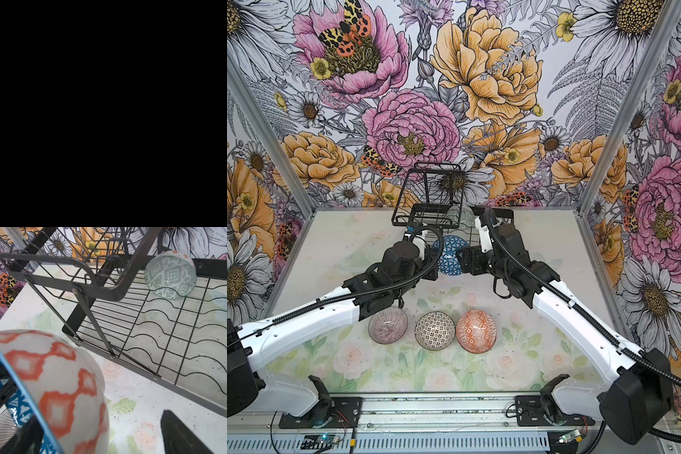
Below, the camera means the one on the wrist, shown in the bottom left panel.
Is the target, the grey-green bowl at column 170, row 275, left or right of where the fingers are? right
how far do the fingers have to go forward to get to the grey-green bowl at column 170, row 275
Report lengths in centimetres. about 35.3 cm
